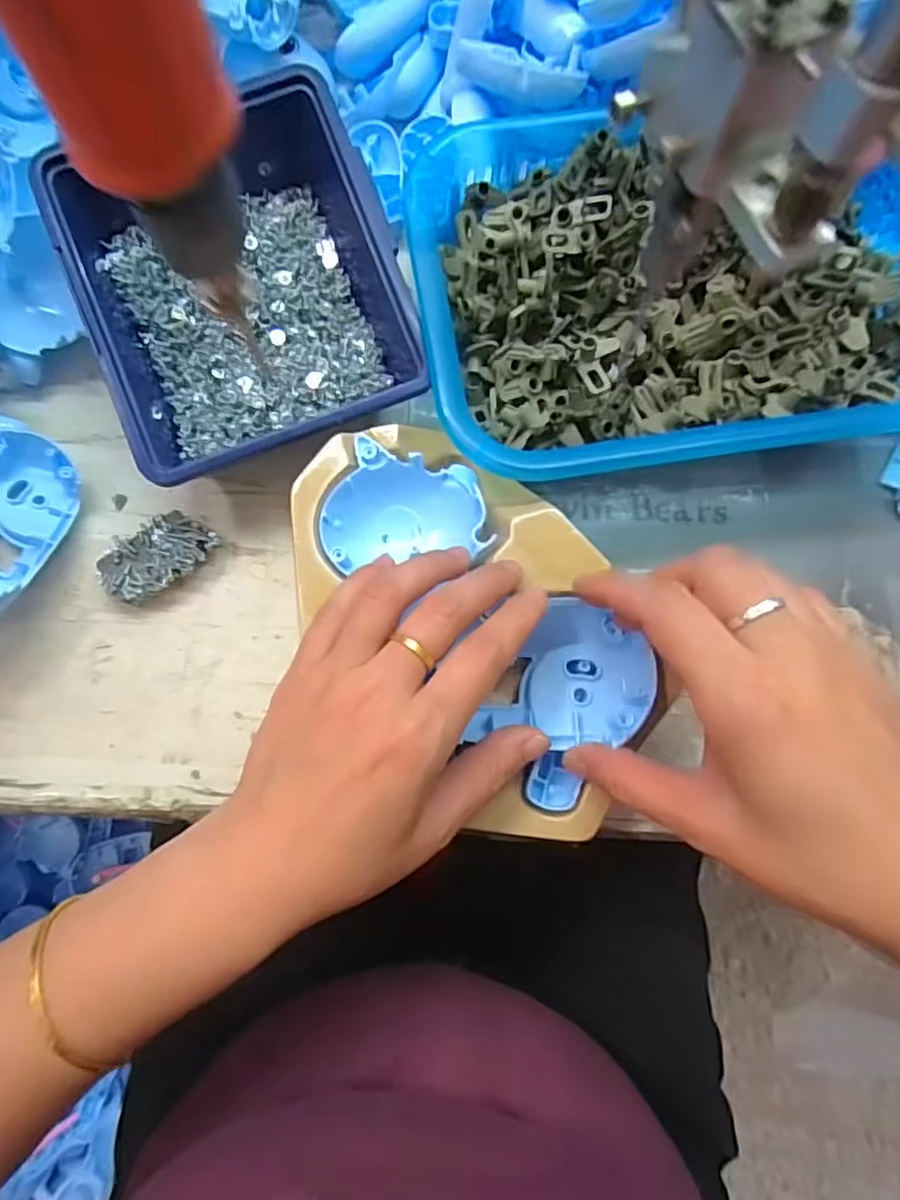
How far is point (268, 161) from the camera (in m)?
0.288
